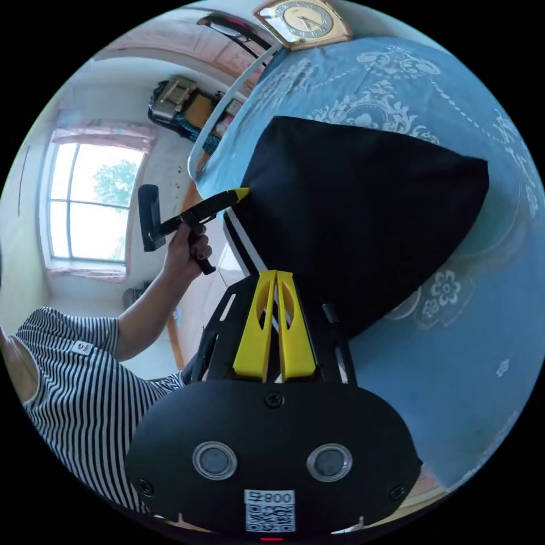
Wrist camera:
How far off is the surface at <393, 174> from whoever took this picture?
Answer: Estimated at 0.14 m.
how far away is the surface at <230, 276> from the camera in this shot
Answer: The camera is 1.49 m from the surface at <230, 276>.
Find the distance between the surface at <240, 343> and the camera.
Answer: I'd say 0.07 m.
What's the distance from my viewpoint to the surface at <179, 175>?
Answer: Close to 2.16 m.
